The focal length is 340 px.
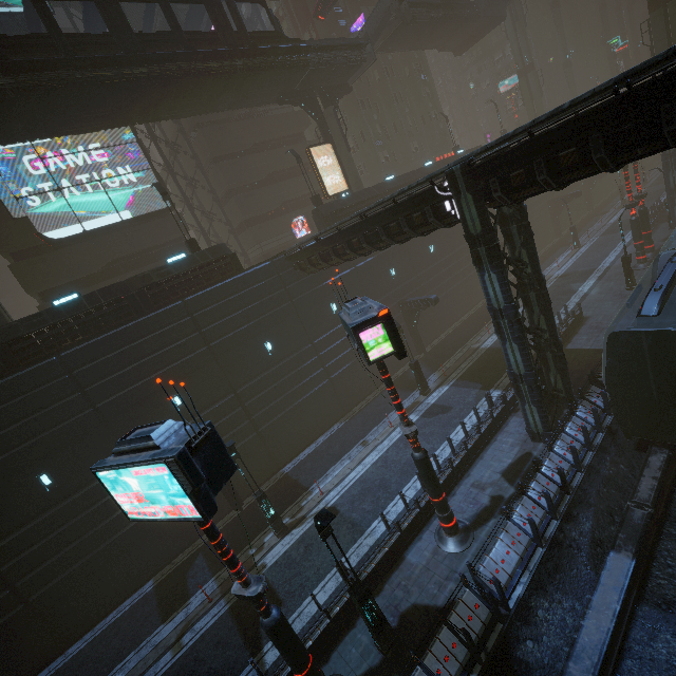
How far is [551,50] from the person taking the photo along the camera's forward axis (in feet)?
224

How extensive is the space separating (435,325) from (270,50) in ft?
77.4

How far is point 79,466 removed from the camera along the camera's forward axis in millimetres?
15883

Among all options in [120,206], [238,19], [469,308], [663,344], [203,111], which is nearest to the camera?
[663,344]

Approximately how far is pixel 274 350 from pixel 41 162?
2067cm

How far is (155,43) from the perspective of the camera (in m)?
18.4

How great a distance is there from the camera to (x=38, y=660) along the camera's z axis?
588 inches

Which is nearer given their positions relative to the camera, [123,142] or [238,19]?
[238,19]

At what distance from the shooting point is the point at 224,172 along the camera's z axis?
99.8 ft

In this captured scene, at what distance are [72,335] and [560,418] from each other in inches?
916

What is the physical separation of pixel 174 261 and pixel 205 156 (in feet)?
56.6

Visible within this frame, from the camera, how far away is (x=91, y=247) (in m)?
24.8

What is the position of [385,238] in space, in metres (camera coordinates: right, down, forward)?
(2.09, -4.43, 15.01)

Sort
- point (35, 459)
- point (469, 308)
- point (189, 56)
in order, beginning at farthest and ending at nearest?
point (469, 308) > point (189, 56) > point (35, 459)

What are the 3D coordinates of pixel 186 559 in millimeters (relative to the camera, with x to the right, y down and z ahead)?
(-7883, 11508, 17578)

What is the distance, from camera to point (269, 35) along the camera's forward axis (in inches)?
877

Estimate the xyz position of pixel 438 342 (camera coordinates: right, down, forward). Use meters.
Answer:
(8.74, 0.41, 29.30)

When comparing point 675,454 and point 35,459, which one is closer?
point 675,454

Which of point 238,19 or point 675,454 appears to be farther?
point 238,19

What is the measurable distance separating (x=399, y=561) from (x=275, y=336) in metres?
13.9

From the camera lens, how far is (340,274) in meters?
24.5

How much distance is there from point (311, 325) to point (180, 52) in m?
17.1

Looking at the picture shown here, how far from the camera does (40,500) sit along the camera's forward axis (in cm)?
1508
